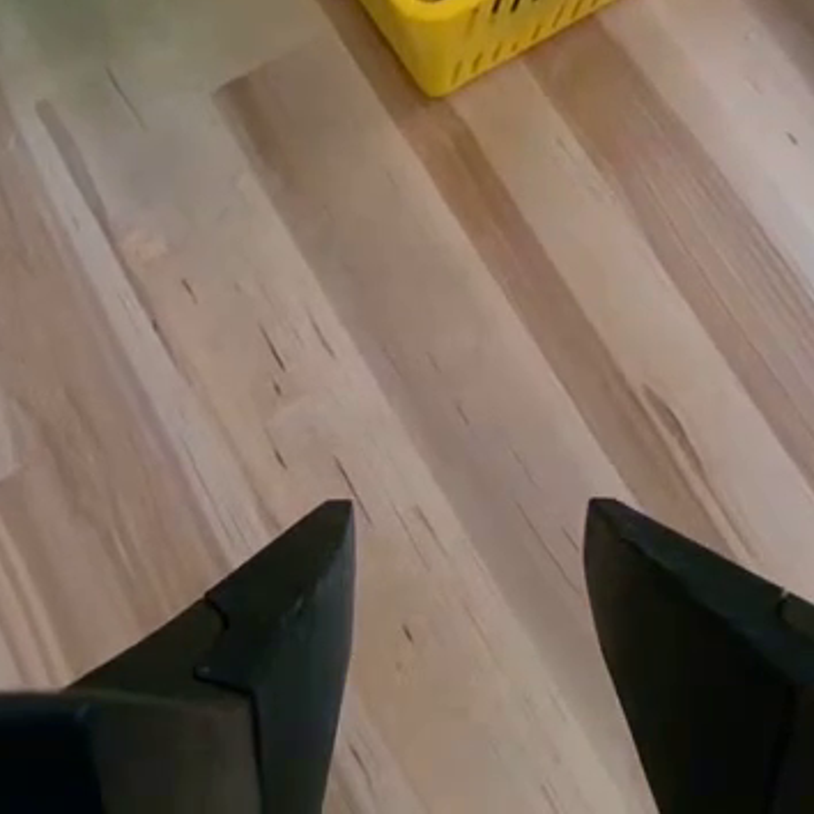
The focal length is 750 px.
(1) What's the left-right, up-down, front-back correction to get the jaws on the yellow basket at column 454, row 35?
Solution: Left by 0.001 m, then up by 0.076 m, then forward by 0.107 m
